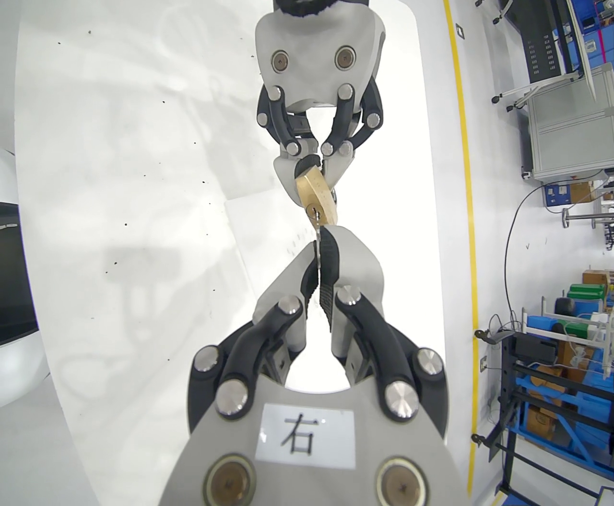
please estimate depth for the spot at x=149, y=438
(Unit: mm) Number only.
240

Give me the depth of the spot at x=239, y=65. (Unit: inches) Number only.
11.1

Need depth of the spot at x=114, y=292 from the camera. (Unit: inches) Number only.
9.0

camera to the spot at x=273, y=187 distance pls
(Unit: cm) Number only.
30.2

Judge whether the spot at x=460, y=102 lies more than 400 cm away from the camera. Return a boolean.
false

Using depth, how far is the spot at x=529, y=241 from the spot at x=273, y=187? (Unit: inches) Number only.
129.9

